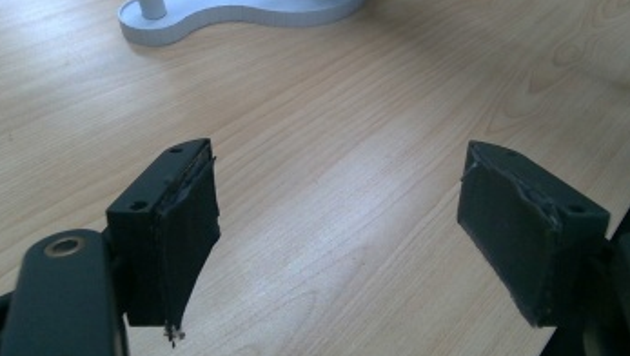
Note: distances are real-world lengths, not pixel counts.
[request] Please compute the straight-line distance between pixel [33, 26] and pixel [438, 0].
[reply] 38.1 centimeters
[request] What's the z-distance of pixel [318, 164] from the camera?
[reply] 26.4 centimeters
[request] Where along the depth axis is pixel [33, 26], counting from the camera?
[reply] 32.9 centimeters
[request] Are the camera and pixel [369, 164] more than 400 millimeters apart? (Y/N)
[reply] N
